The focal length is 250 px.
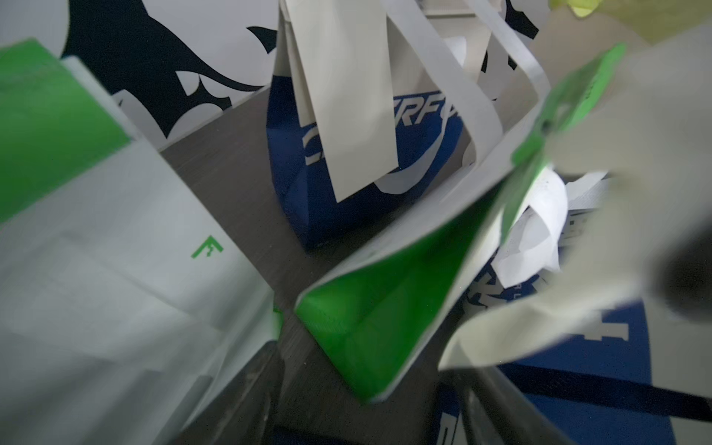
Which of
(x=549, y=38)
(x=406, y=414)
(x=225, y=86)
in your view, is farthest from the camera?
(x=225, y=86)

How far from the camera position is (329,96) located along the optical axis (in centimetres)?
15.2

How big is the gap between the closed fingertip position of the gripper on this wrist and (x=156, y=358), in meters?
0.096

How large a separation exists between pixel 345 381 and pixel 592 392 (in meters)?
0.202

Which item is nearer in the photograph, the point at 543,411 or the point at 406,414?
the point at 543,411

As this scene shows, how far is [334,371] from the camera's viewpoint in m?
0.268

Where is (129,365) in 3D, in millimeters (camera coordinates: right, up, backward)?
(-96, -58, -102)

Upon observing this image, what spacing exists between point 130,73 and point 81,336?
1.135ft

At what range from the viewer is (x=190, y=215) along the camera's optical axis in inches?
4.62

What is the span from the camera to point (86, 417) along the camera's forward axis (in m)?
0.093

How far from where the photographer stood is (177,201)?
0.364 ft

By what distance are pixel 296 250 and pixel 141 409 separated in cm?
21.7

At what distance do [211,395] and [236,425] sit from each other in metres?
0.110

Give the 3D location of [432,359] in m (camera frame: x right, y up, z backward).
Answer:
(0.082, -0.161, -0.293)

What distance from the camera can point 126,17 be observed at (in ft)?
0.901

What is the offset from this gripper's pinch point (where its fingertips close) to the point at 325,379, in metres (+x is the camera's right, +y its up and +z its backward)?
(-0.040, -0.114, -0.168)

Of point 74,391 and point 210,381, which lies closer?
point 74,391

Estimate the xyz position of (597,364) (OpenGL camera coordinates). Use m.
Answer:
(0.154, -0.093, -0.164)

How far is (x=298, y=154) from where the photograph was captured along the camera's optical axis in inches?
7.64

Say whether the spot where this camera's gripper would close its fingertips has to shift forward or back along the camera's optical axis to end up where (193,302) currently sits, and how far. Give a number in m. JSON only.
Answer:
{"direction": "forward", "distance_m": 0.030}

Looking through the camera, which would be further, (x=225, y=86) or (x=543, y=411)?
(x=225, y=86)

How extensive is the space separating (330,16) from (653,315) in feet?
0.853

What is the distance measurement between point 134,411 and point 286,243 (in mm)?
223

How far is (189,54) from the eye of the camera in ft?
1.138

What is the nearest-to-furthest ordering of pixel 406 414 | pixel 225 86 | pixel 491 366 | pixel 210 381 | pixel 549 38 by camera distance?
1. pixel 491 366
2. pixel 210 381
3. pixel 406 414
4. pixel 549 38
5. pixel 225 86

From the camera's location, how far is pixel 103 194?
0.291 feet

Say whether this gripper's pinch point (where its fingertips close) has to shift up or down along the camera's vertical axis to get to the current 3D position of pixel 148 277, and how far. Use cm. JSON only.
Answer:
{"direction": "up", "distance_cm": 2.5}
